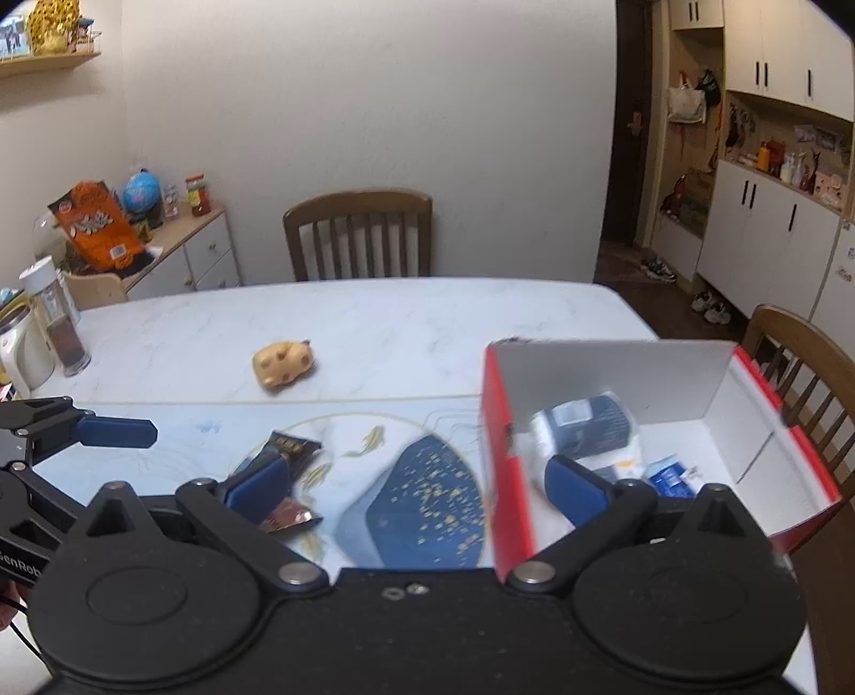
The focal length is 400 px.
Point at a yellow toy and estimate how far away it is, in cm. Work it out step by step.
Location: (277, 363)
Endpoints: (275, 342), (292, 381)
Apparent size = sqrt((292 - 275)^2 + (381 - 342)^2) = 43 px
Physical size: about 5.0 cm
Distance = focal length * physical size / apparent size = 400 * 5.0 / 43 = 46.5 cm
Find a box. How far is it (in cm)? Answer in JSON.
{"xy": [699, 401], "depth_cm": 36.8}
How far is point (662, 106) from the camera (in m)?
2.031
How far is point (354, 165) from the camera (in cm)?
112.3
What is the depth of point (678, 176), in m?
2.250
